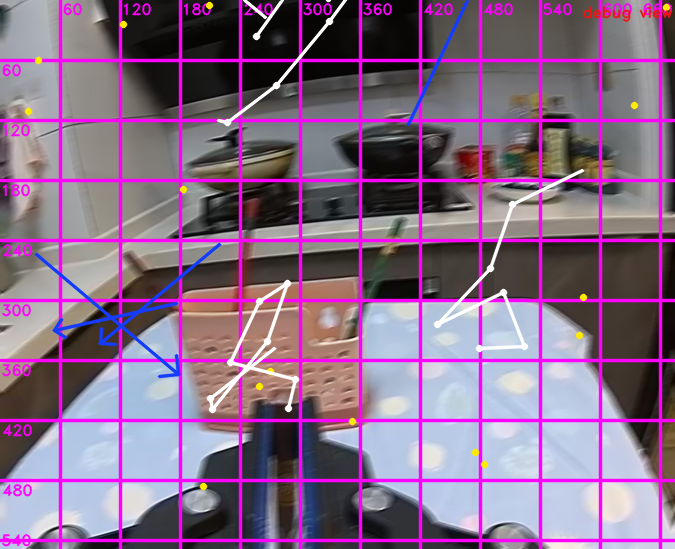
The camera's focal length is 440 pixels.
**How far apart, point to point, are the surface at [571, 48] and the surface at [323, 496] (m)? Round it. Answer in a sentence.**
A string stretched from the surface at [571, 48] to the surface at [323, 496] would measure 1.67 m.

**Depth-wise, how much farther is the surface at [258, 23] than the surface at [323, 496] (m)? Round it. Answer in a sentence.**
Behind the surface at [323, 496], at a greater camera distance, sits the surface at [258, 23], by 1.04 m.

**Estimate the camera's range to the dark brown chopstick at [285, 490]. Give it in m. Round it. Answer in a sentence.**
Measured from the camera, the dark brown chopstick at [285, 490] is 0.11 m away.

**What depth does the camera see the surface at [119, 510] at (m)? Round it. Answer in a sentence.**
In this image, the depth of the surface at [119, 510] is roughly 0.34 m.

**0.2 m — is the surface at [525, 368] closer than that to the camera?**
no

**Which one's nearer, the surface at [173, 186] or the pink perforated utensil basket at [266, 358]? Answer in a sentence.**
Weighing the surface at [173, 186] against the pink perforated utensil basket at [266, 358] for camera distance, the nearer is the pink perforated utensil basket at [266, 358].

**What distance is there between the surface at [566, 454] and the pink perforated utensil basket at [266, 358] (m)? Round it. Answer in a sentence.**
The surface at [566, 454] and the pink perforated utensil basket at [266, 358] are 0.32 m apart.

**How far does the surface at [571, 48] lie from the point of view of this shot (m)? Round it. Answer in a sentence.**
From the look of it, the surface at [571, 48] is 1.26 m from the camera.

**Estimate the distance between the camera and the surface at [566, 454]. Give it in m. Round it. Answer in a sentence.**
The camera depth at the surface at [566, 454] is 0.37 m.

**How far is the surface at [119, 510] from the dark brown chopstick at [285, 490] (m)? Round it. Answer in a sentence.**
Between the surface at [119, 510] and the dark brown chopstick at [285, 490], the distance is 0.35 m.

